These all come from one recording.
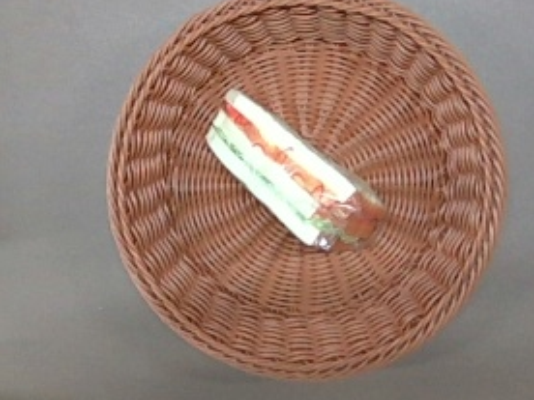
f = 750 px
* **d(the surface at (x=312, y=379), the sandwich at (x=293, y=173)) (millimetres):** 168
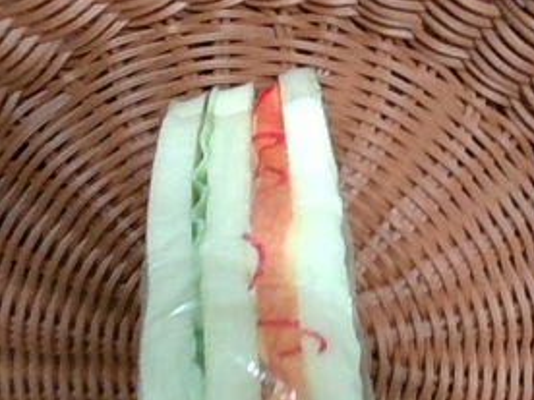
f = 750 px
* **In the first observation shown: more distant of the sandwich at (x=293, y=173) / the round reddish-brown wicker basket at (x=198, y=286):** round reddish-brown wicker basket
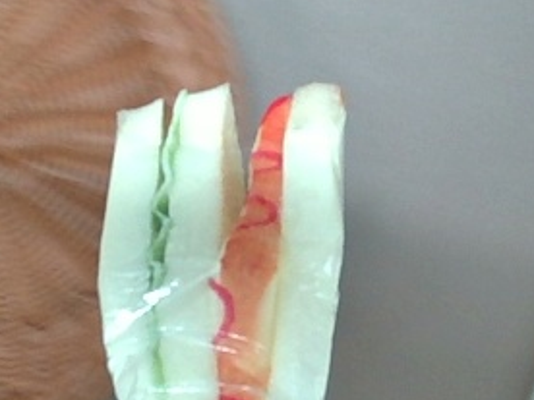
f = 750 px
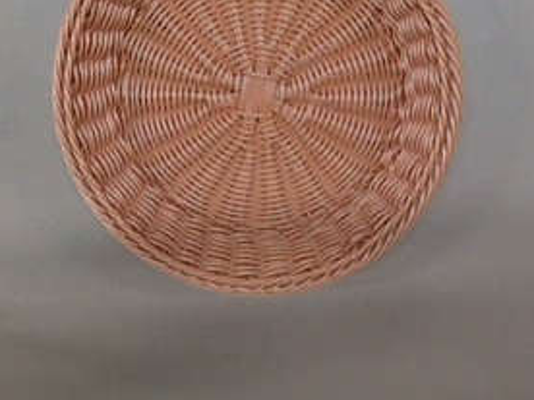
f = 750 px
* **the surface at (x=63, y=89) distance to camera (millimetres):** 544
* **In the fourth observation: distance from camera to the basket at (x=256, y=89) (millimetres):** 580
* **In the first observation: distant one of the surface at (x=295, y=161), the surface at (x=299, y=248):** surface at (x=299, y=248)
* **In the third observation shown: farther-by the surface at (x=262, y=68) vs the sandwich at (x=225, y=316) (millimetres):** 256
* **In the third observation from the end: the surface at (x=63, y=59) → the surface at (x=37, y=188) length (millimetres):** 42
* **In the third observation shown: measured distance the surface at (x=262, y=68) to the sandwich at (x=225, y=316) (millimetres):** 271
